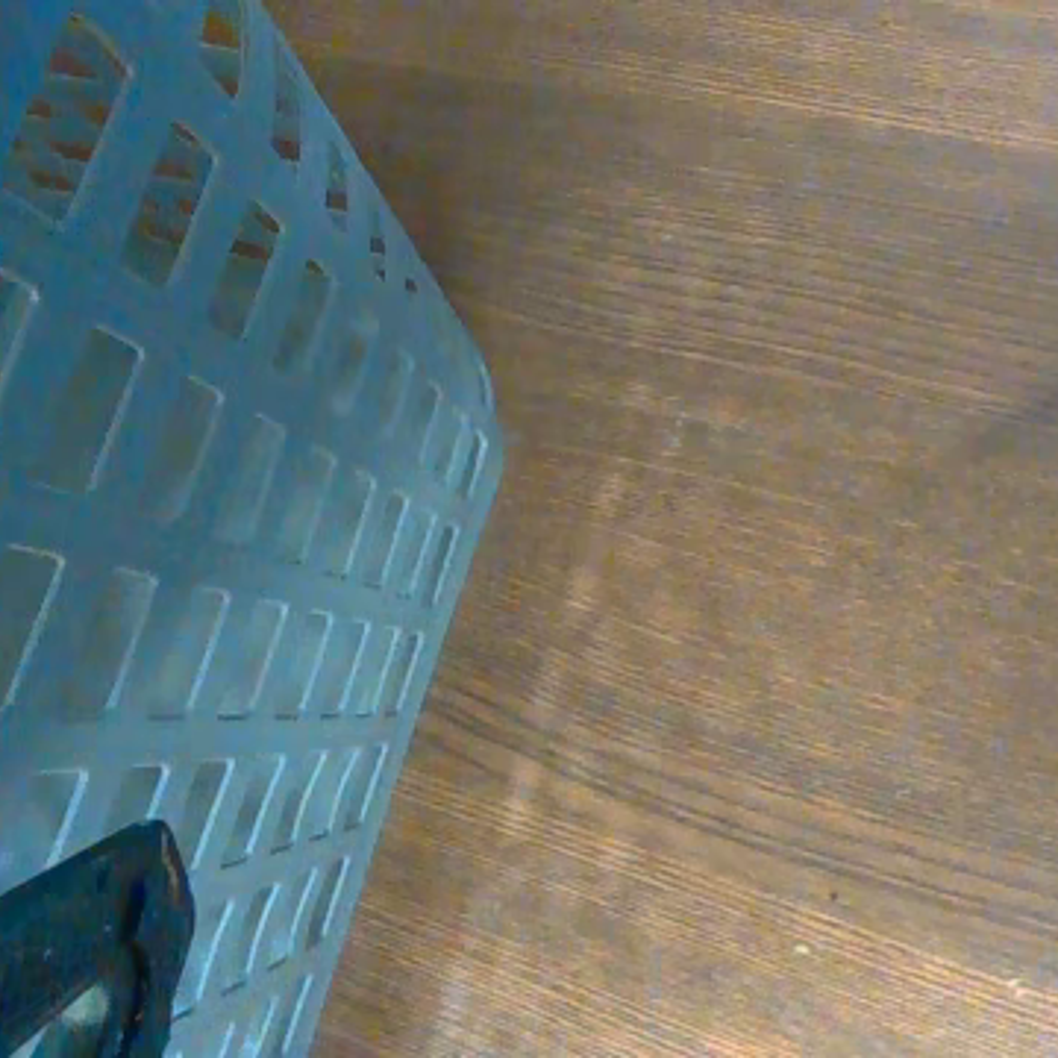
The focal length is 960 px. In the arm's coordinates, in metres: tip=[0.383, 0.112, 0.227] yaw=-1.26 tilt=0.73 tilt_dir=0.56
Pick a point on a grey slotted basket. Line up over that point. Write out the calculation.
Grey slotted basket: at (110, 424)
Spot straight below the gripper: (818, 801)
Error right in the image ≈ -0.100 m
Error up in the image ≈ 0.065 m
Image right, in the arm's axes = (cos(yaw), sin(yaw)) = (cos(-1.26), sin(-1.26)) = (0.306, -0.952)
Image up, in the arm's axes = (-sin(yaw), cos(yaw)) = (0.952, 0.306)
Move = error right · image right + error up · image up = -0.100 · (0.306, -0.952) + 0.065 · (0.952, 0.306) = (0.031, 0.115) m
New position = tip + move = (0.383, 0.112) + (0.031, 0.115) = (0.414, 0.227) m
Length of the move = √(0.031² + 0.115²) = 0.119 m
Lined up already (within 0.02 m)? 0.119 ≥ 0.02, so no
